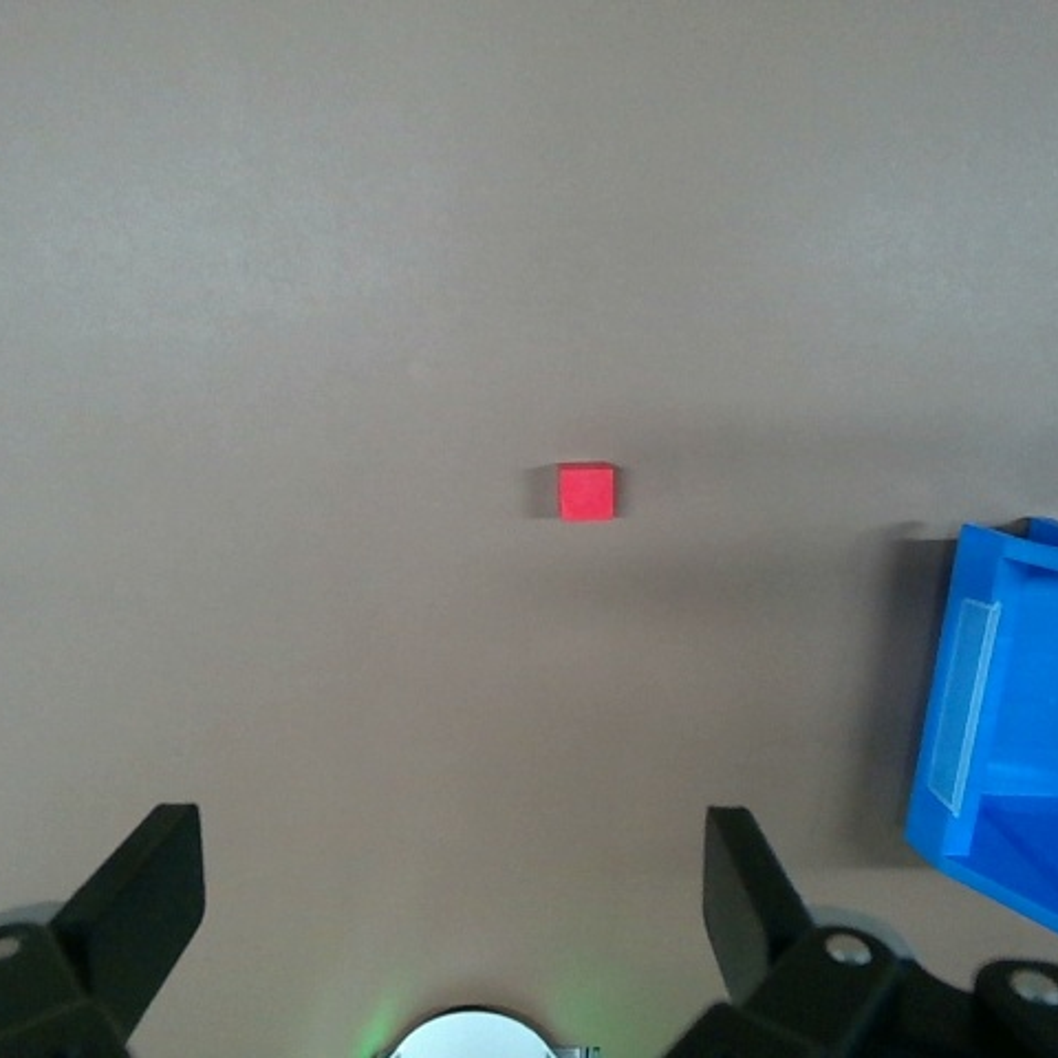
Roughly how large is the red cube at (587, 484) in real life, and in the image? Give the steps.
Actual span ≈ 3.8 cm
Opposite edges: (587, 463), (587, 521)
Apparent span = 521 - 463 = 58 px
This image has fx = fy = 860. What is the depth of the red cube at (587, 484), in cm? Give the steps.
Depth = focal length · actual span / apparent span = 860 · 3.8 / 58 = 56.3 cm
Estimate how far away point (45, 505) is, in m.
0.604
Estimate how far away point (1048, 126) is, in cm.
55.2
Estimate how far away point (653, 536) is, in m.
0.613
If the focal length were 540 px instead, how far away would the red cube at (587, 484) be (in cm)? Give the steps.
Depth = focal length · actual span / apparent span = 540 · 3.8 / 58 = 35.4 cm
